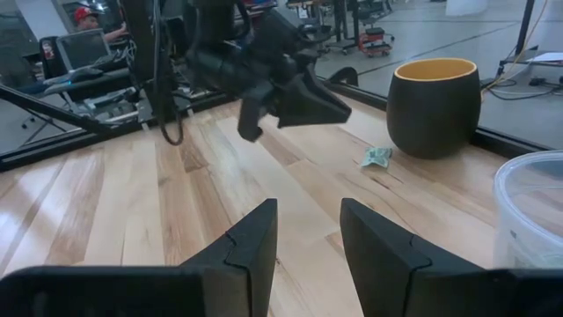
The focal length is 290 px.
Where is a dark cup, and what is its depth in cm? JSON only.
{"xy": [435, 92], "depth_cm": 30.6}
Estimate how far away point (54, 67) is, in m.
2.610
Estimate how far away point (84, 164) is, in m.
0.557
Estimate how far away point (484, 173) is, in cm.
32.4
